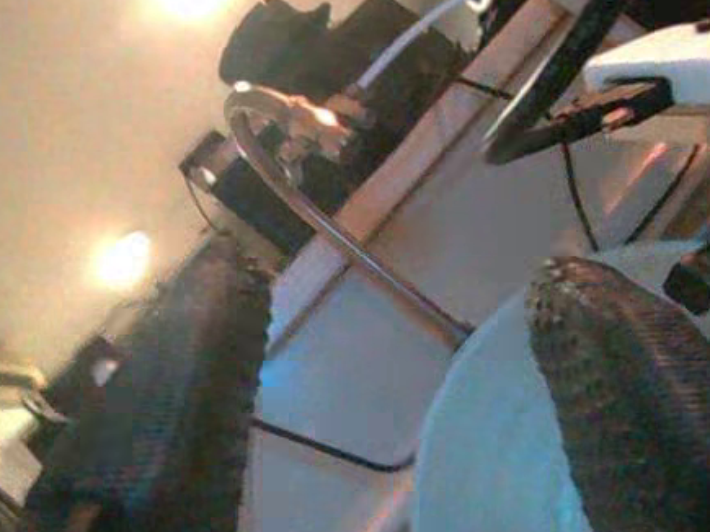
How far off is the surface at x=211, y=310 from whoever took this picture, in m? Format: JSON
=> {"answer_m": 0.078}
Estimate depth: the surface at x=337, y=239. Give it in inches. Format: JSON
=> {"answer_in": 22.1}
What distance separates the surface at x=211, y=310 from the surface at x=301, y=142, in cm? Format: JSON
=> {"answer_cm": 36.6}
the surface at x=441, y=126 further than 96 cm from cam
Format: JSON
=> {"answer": false}
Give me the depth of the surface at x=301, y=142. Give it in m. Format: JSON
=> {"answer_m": 0.433}
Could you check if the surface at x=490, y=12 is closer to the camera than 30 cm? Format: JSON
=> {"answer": false}
